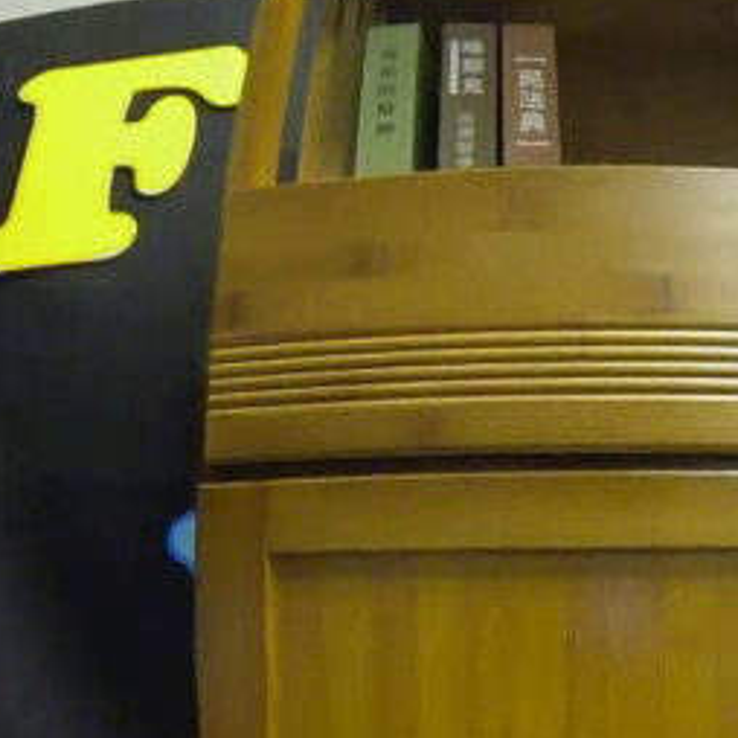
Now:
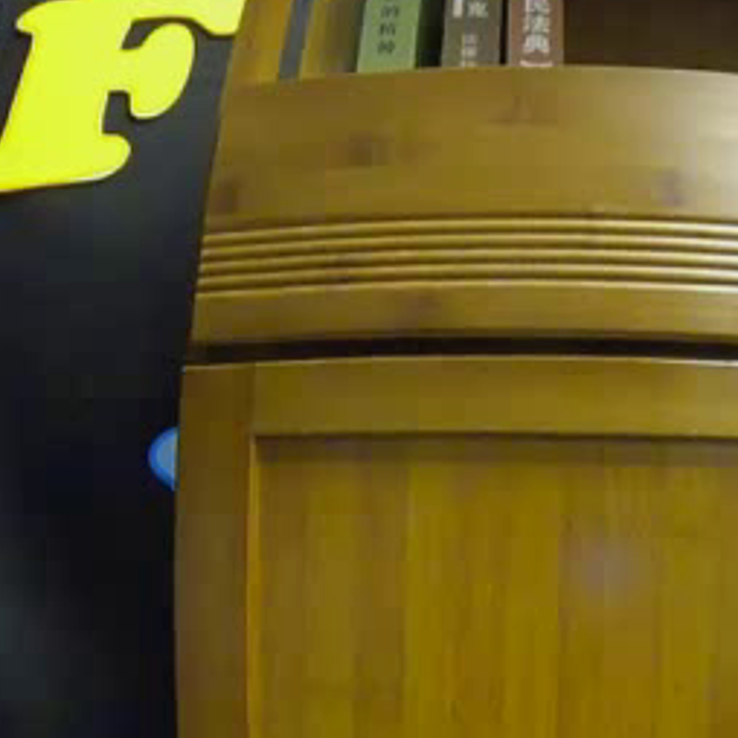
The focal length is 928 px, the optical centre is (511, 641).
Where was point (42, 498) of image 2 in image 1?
[63, 577]
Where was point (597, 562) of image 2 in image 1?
[600, 669]
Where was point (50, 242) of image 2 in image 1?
[62, 323]
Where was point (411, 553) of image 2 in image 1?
[421, 666]
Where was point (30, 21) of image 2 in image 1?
[33, 91]
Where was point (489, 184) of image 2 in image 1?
[485, 297]
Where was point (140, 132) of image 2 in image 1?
[146, 209]
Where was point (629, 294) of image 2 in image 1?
[624, 406]
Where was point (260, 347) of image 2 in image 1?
[271, 464]
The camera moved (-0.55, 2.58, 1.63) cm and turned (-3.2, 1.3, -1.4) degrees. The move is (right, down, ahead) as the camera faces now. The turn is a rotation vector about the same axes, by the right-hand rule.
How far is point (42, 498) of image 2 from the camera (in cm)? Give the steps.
In image 1: (63, 577)
Lens distortion: too large to triangulate
Depth ~ 75.1 cm
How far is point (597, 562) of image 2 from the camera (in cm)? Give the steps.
In image 1: (600, 669)
Lens distortion: too large to triangulate
Depth ~ 33.3 cm
